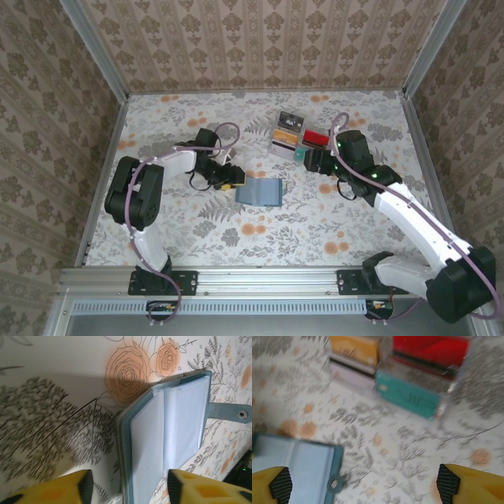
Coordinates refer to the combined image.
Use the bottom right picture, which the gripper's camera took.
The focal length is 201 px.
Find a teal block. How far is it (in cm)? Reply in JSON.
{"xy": [406, 395], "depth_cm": 25.9}
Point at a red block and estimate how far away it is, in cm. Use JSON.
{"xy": [429, 344], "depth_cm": 21.7}
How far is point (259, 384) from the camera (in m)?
0.407
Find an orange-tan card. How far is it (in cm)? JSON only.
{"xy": [353, 347], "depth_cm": 28.4}
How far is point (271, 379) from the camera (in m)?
0.400
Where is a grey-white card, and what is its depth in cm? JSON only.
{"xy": [350, 372], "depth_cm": 30.3}
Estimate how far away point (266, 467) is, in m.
0.321
